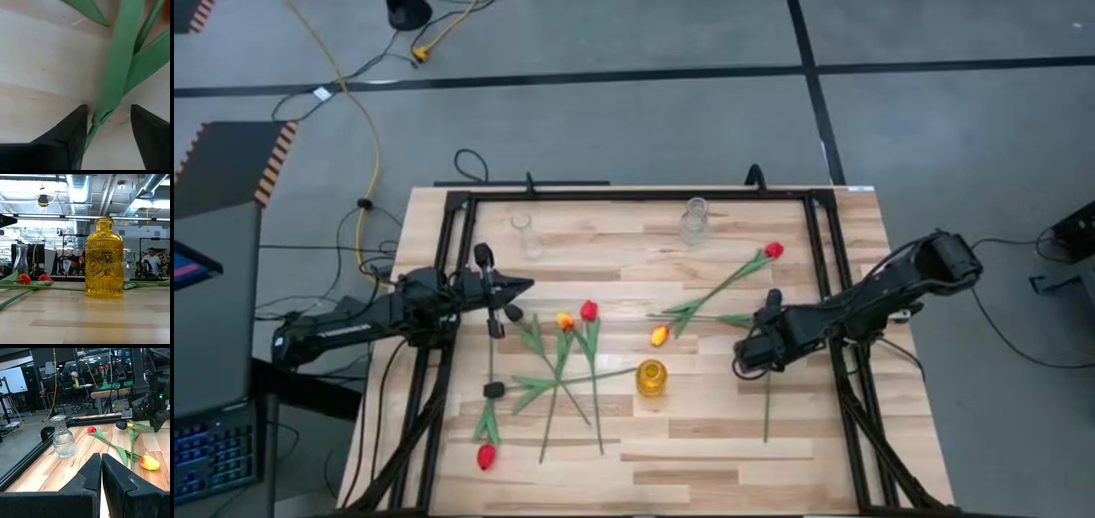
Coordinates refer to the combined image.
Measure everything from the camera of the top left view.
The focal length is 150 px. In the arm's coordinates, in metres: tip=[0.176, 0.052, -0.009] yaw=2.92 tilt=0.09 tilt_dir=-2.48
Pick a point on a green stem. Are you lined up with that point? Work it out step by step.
Green stem: pixel (118, 61)
Going straight down, the gripper lands at: (109, 111)
Offset right in the picture ≈ 0.003 m
Offset up in the picture ≈ 0.037 m
Picture right, in the arm's axes = (cos(yaw), sin(yaw)) = (cos(2.92), sin(2.92)) = (-0.976, 0.220)
Picture up, in the arm's axes = (-sin(yaw), cos(yaw)) = (-0.220, -0.976)
Move = offset right · picture right + offset up · picture up = 0.003 · (-0.976, 0.220) + 0.037 · (-0.220, -0.976) = (-0.011, -0.035) m
New position = tip + move = (0.176, 0.052) + (-0.011, -0.035) = (0.165, 0.017) m
Distance to move = √((-0.011)² + (-0.035)²) = 0.037 m
Lined up (within 0.02 m)? 0.037 ≥ 0.02, so no
